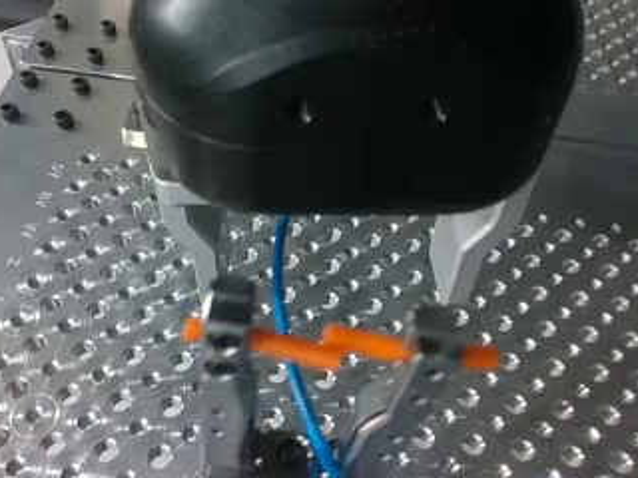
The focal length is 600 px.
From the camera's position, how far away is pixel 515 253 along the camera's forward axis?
12.24 inches

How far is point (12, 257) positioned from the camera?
268mm

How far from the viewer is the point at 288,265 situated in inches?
11.33

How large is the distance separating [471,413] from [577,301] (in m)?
0.087

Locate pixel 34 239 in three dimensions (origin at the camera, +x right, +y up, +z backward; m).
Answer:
(-0.132, 0.000, -0.276)

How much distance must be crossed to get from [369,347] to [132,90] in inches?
12.46

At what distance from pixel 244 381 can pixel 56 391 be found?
7.17 inches

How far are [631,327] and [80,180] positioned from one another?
10.87 inches

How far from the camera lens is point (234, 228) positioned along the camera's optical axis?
29.7 cm

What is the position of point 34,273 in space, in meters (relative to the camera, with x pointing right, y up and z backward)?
(-0.126, -0.016, -0.264)

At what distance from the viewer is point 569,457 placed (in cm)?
24.3

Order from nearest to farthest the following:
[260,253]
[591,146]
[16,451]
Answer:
[16,451], [260,253], [591,146]

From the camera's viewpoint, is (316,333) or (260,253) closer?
(316,333)

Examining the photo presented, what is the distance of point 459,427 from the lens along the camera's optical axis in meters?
0.245

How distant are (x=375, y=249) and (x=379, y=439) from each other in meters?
0.214

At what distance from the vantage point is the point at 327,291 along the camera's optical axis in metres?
0.280

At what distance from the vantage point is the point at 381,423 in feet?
0.278

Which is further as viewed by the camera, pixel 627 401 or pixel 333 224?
pixel 333 224

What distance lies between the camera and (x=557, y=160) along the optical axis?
14.25 inches

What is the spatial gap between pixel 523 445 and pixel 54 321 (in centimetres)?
19.9

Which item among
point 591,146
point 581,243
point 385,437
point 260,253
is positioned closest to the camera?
point 385,437

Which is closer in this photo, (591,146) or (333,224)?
(333,224)

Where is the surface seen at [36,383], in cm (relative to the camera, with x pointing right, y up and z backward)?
(-11.1, -5.7, -23.3)
